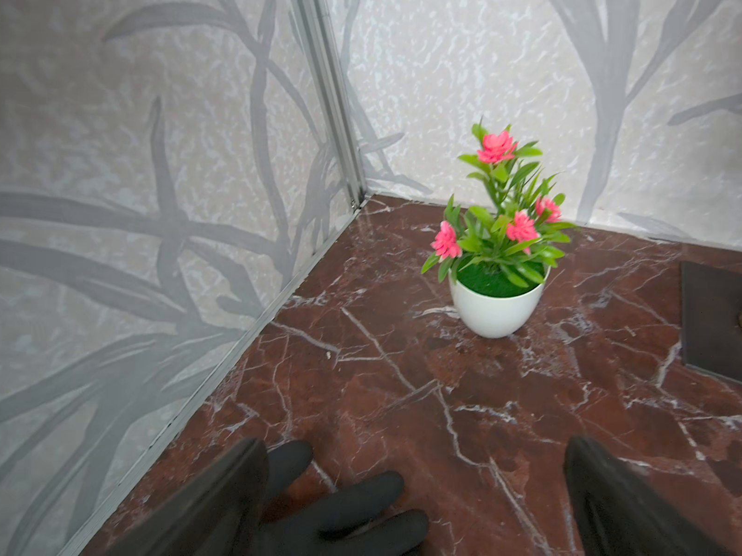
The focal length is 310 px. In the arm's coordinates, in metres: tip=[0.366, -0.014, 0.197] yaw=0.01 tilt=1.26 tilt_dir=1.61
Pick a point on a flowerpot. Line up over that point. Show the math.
Flowerpot: at (495, 308)
Spot straight below the gripper: (438, 547)
Gap right in the picture ≈ 0.061 m
Gap up in the picture ≈ 0.146 m
Picture right, in the arm's axes = (cos(yaw), sin(yaw)) = (cos(0.01), sin(0.01)) = (1.000, 0.010)
Picture up, in the arm's axes = (-sin(yaw), cos(yaw)) = (-0.010, 1.000)
Move = gap right * picture right + gap up * picture up = 0.061 * (1.000, 0.010) + 0.146 * (-0.010, 1.000) = (0.060, 0.147) m
Target = tip + move = (0.366, -0.014) + (0.060, 0.147) = (0.426, 0.133) m
Distance to move = sqrt(0.060^2 + 0.147^2) = 0.159 m
Lined up to begin with (within 0.02 m)? 0.159 >= 0.02, so no
